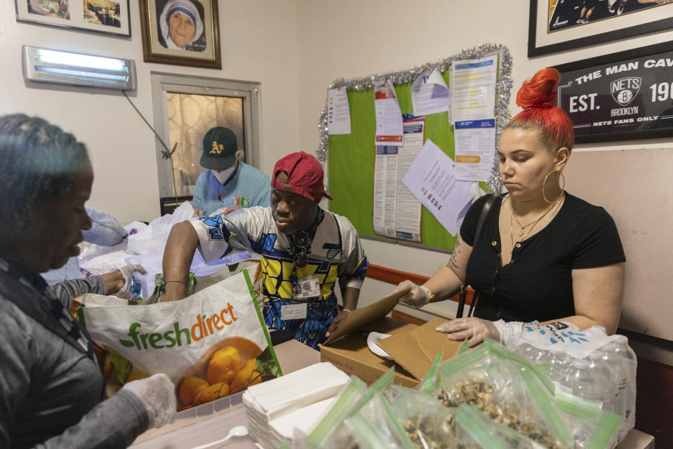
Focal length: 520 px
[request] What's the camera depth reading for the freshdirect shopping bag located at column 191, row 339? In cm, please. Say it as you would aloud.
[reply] one hundred twelve centimetres
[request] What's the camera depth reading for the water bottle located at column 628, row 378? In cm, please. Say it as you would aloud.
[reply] one hundred six centimetres
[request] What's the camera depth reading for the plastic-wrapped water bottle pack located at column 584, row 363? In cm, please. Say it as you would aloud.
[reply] one hundred five centimetres
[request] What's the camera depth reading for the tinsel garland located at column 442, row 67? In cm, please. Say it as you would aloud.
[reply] two hundred seventy-two centimetres
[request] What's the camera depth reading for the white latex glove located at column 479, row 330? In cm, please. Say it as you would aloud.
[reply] one hundred thirty-seven centimetres
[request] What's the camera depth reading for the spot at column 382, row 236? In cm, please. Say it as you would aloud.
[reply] three hundred twenty-eight centimetres
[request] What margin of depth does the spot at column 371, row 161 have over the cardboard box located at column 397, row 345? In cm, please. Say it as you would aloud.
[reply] one hundred ninety-eight centimetres
